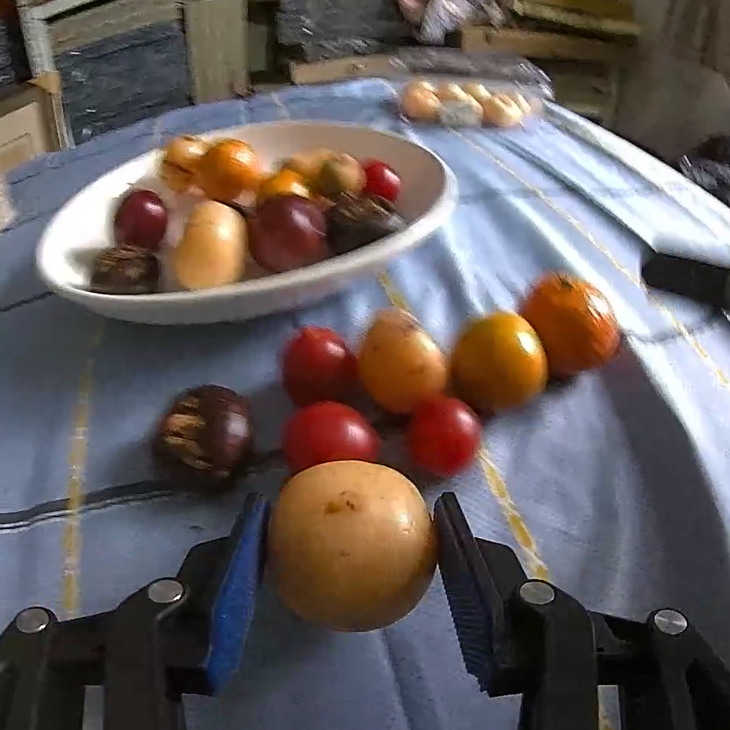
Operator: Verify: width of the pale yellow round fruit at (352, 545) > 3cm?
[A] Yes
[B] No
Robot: A
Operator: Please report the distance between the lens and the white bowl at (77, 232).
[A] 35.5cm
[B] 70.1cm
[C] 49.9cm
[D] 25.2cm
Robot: D
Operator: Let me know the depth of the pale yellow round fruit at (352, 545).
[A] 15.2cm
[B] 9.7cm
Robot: B
